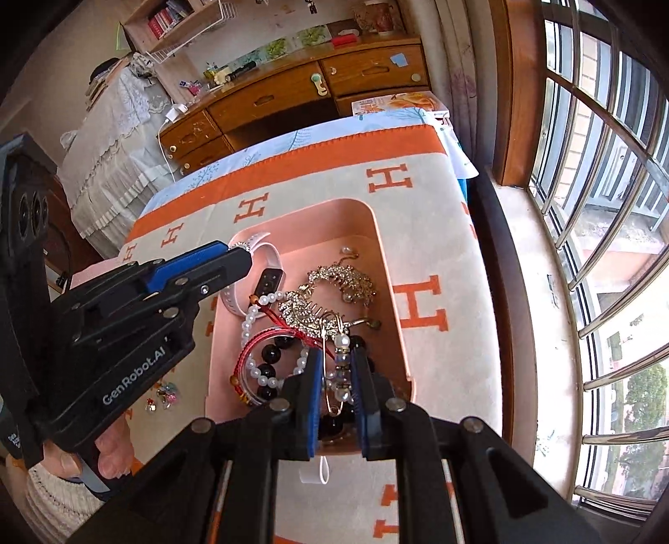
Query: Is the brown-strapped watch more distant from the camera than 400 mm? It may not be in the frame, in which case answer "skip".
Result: skip
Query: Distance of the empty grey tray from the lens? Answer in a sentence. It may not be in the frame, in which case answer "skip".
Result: skip
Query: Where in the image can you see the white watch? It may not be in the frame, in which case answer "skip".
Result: (267, 285)
